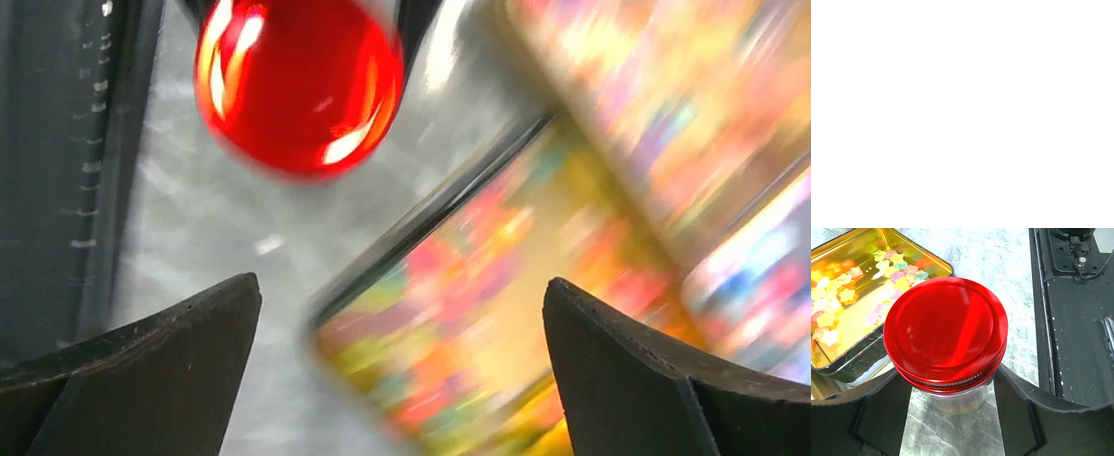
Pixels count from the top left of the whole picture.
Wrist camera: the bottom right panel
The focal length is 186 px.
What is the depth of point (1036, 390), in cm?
8.8
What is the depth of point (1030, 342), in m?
0.22
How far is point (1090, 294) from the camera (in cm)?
24.6
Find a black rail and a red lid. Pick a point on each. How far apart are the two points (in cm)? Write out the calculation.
Black rail: pixel (1044, 323), depth: about 23.4 cm
Red lid: pixel (946, 328), depth: about 8.8 cm
Offset across the image: about 11.3 cm
Depth offset = 23.4 - 8.8 = 14.6 cm
Total distance = sqrt(offset across the image^2 + depth offset^2) = sqrt(11.3^2 + 14.6^2) = 18.5 cm
